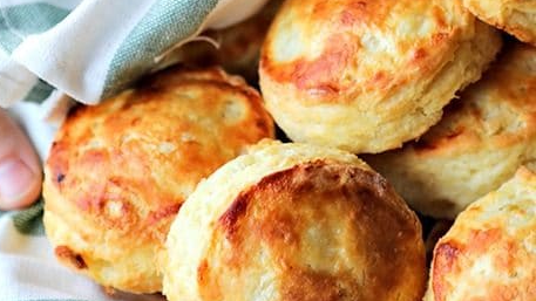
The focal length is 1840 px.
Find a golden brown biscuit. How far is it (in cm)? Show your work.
Position in the image: (294, 272)
Edges: (165, 288), (423, 258)
Size in the image = √((423 − 165)² + (288 − 258)²) = 260 px
Real size ≈ 6.8 cm
Distance = focal length × real size ÷ size in the image = 1840 × 6.8 ÷ 260 = 48.1 cm
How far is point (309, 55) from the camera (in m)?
0.513
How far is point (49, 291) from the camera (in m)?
0.511
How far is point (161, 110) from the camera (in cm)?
52.1
